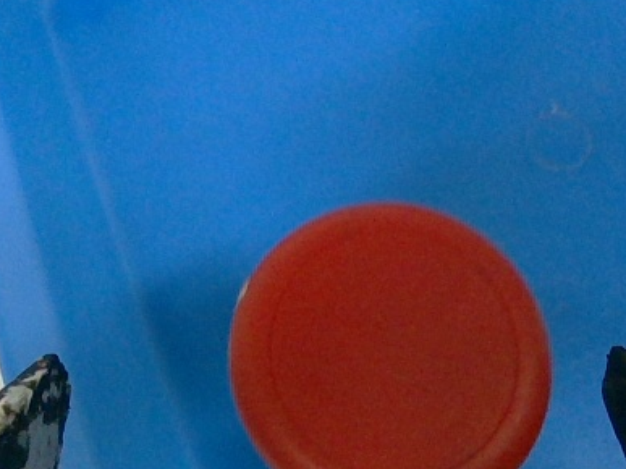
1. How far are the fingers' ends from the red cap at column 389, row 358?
My estimate: 0.023 m.
